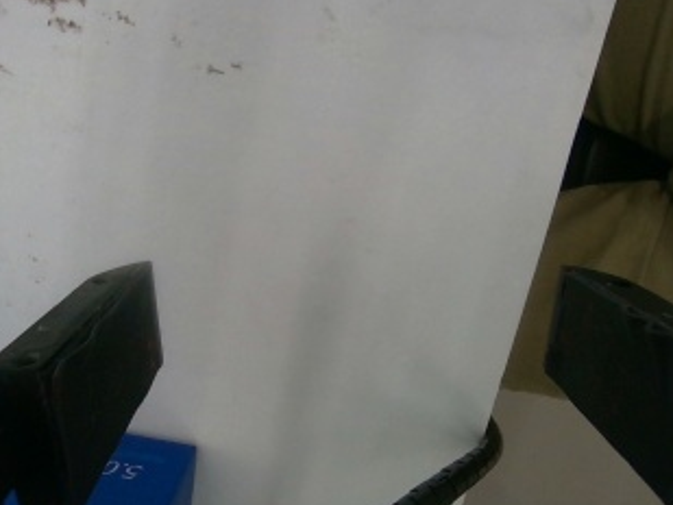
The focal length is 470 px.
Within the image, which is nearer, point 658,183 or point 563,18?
point 563,18

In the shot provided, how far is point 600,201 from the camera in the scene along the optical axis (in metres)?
0.369

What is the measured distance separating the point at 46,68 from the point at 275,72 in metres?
0.103

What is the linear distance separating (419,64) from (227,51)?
84 millimetres

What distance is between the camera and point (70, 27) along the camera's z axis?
201 mm

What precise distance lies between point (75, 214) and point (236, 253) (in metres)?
0.078

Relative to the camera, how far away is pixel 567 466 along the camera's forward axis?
838 millimetres

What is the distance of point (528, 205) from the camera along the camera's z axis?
0.729 ft

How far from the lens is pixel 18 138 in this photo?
208mm

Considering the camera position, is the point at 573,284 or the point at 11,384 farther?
the point at 573,284

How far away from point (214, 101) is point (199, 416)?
0.503 ft

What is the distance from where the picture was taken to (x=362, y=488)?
9.58 inches

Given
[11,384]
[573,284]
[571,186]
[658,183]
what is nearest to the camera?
[11,384]

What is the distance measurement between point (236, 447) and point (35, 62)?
206mm

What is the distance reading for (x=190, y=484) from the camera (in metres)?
0.232

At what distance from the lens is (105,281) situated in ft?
0.269

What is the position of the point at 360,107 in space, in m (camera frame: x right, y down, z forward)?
(0.010, -0.064, 0.212)

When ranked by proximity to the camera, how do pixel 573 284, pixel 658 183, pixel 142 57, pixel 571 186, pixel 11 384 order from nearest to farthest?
pixel 11 384
pixel 573 284
pixel 142 57
pixel 658 183
pixel 571 186

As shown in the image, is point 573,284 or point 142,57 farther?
point 142,57

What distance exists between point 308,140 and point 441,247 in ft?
0.257

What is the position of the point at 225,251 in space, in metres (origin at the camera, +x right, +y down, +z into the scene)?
(-0.053, 0.000, 0.220)

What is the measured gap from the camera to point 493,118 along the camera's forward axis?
0.705 feet

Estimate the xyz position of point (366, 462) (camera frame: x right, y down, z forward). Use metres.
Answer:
(0.015, 0.107, 0.241)
